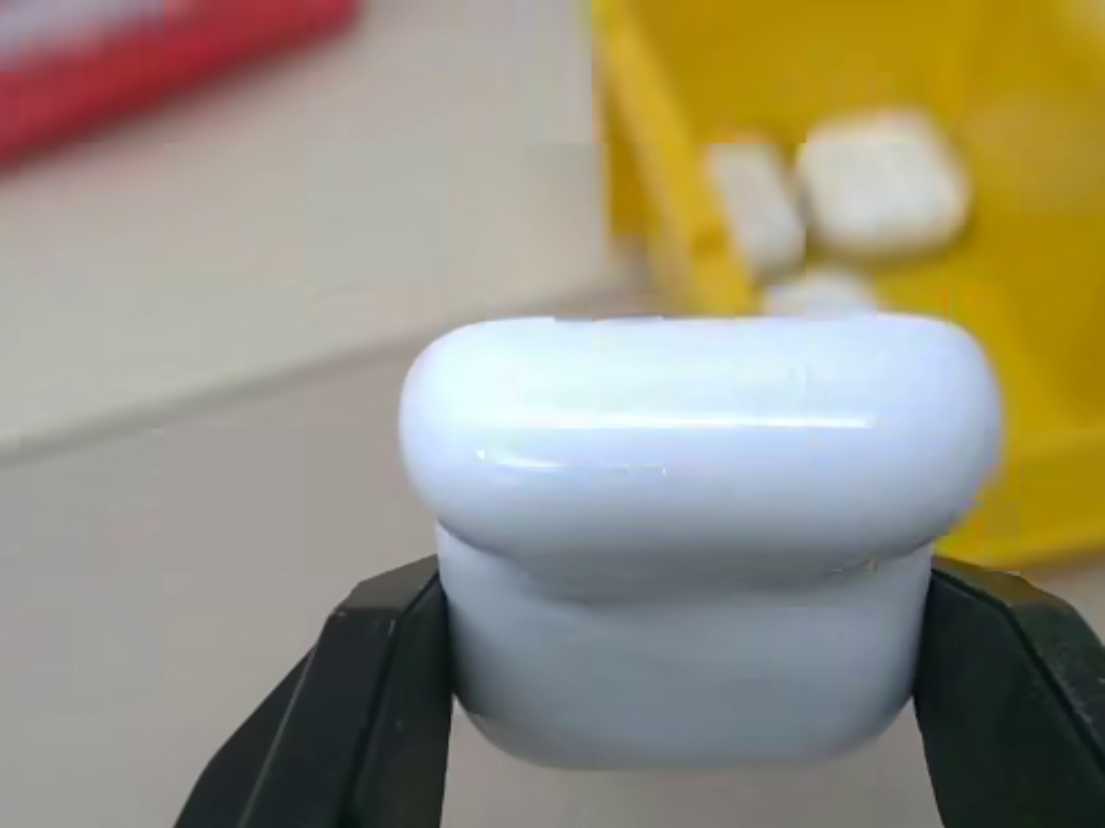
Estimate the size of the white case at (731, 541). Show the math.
Real size ≈ 4.5 cm
Edges: (439, 543), (939, 540)
Apparent size = √((939 − 439)² + (543 − 540)²) = 500 px
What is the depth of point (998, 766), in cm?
7.4
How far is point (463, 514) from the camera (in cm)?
7.4
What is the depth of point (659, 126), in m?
0.188
